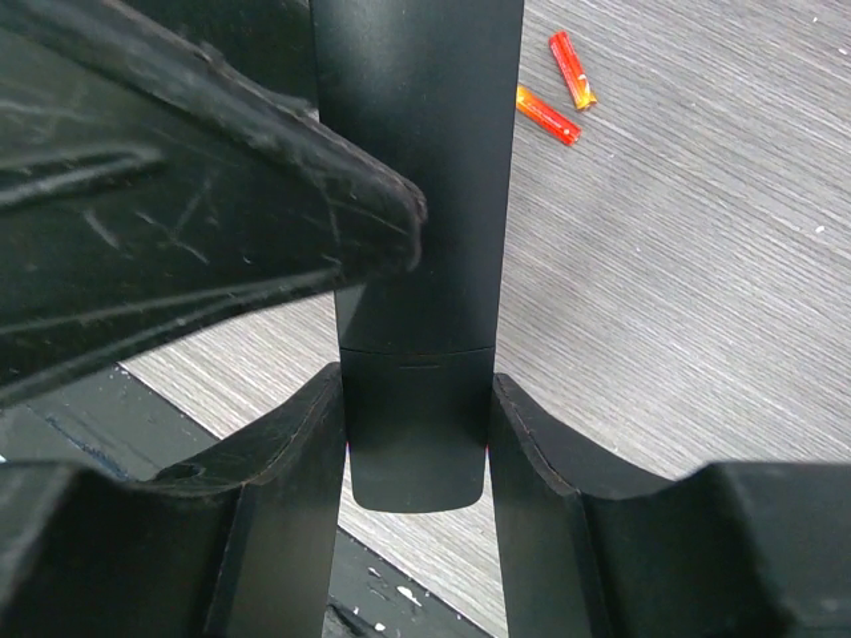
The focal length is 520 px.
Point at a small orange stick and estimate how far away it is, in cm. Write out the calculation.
Pixel: (560, 43)
Edges: (556, 33), (588, 106)
Size in pixels = sqrt((588 - 556)^2 + (106 - 33)^2) = 80 px
Actual size: about 4.3 cm
Distance = focal length * actual size / size in pixels = 520 * 4.3 / 80 = 27.9 cm
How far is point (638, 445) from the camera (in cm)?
28.7
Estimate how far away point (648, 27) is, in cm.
27.8
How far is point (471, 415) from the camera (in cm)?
13.5
